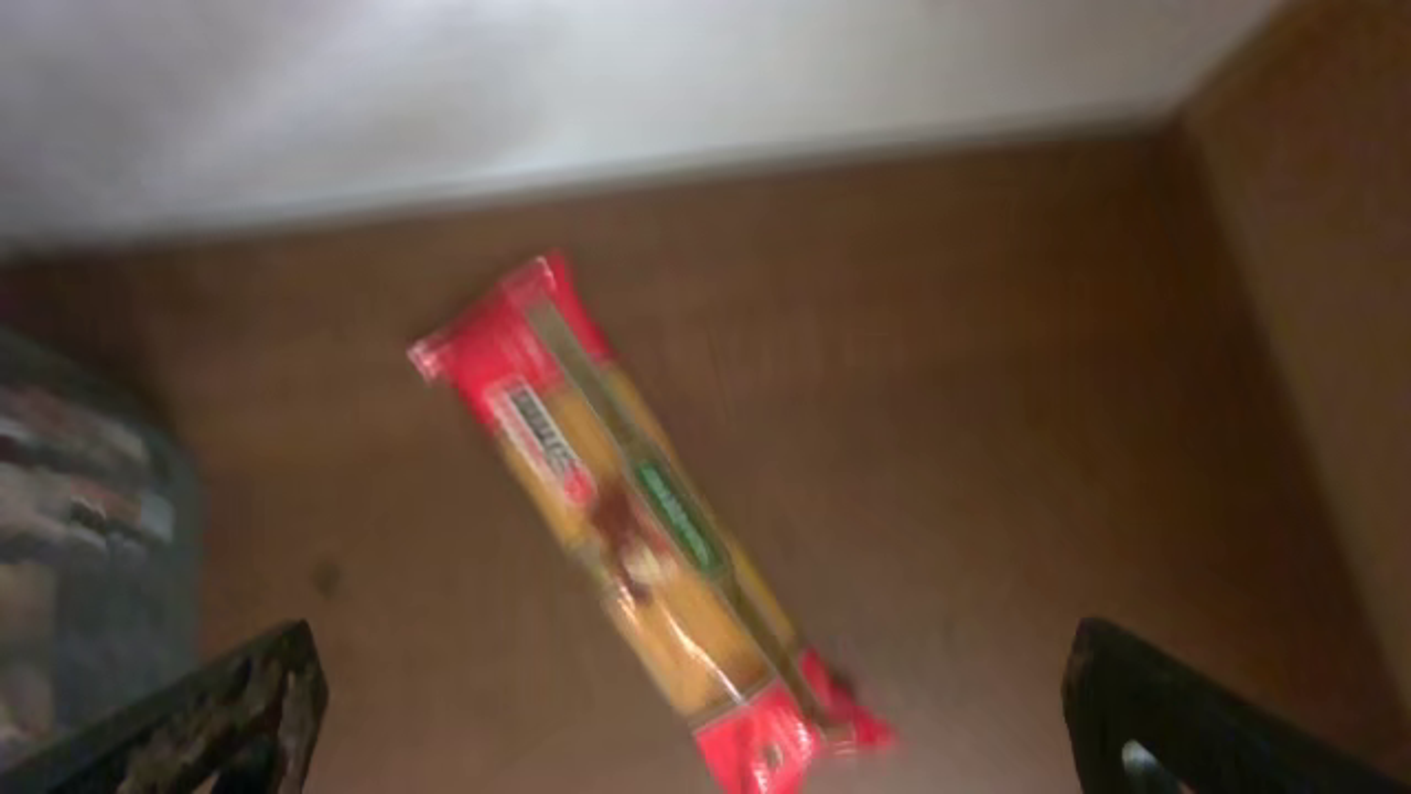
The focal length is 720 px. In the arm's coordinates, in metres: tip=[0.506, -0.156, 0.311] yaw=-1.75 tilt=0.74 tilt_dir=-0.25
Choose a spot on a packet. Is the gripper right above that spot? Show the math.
Packet: at (772, 715)
Spot straight below the gripper: (662, 630)
Error right in the picture ≈ 0.054 m
Error up in the picture ≈ -0.038 m
Picture right, in the arm's axes = (cos(yaw), sin(yaw)) = (cos(-1.75), sin(-1.75)) = (-0.178, -0.984)
Picture up, in the arm's axes = (-sin(yaw), cos(yaw)) = (0.984, -0.178)
Move = error right × picture right + error up × picture up = 0.054 × (-0.178, -0.984) + (-0.038) × (0.984, -0.178) = (-0.047, -0.046) m
Goal = tip + move = (0.506, -0.156) + (-0.047, -0.046) = (0.459, -0.202) m
Distance to move = √((-0.047)² + (-0.046)²) = 0.066 m
Lined up (within 0.02 m)? 0.066 ≥ 0.02, so no
